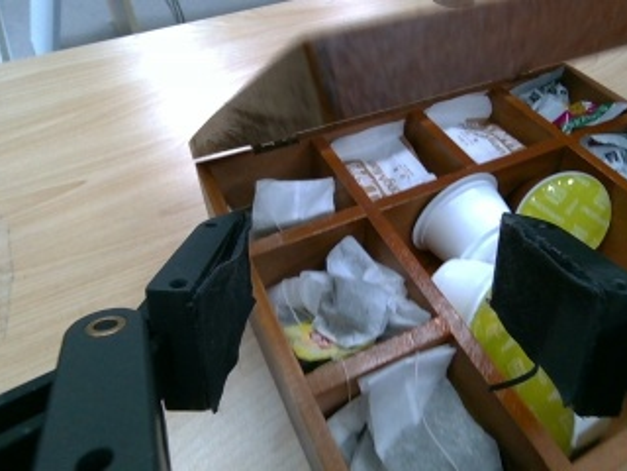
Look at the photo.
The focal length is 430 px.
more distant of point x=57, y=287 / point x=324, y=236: Point x=57, y=287
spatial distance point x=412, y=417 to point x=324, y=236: 8.3 centimeters
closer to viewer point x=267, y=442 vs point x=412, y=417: Point x=412, y=417
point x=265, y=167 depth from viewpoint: 23.2 centimeters
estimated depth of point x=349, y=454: 15.5 centimeters
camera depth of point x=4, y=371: 20.2 centimeters
